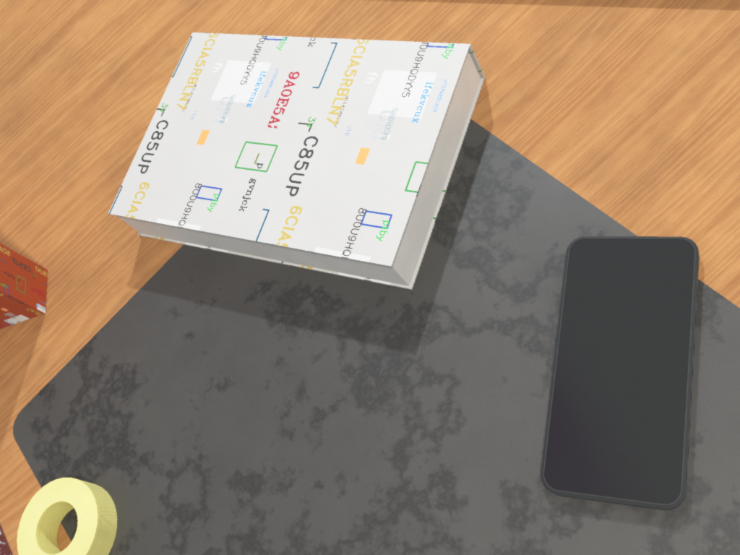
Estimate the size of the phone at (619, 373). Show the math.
Actual size ≈ 14.4 cm
Opposite edges: (612, 503), (627, 236)
Size in pixels = √((627 - 612)² + (503 - 236)²) = 267 px
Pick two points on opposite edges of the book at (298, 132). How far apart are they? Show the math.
Actual size ≈ 15.8 cm
Opposite edges: (273, 262), (317, 38)
Size in pixels = √((317 - 273)² + (262 - 38)²) = 228 px
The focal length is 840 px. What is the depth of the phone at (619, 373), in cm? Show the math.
Distance from the camera = focal length × actual size / size in pixels = 840 × 14.4 / 267 = 45.3 cm
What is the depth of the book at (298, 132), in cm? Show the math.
Distance from the camera = focal length × actual size / size in pixels = 840 × 15.8 / 228 = 58.2 cm
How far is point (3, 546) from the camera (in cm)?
166.1
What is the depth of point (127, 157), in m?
0.65
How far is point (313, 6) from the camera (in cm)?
64.1
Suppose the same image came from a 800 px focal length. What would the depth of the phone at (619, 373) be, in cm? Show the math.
Distance from the camera = focal length × actual size / size in pixels = 800 × 14.4 / 267 = 43.1 cm
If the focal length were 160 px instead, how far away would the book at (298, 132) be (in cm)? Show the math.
Distance from the camera = focal length × actual size / size in pixels = 160 × 15.8 / 228 = 11.1 cm
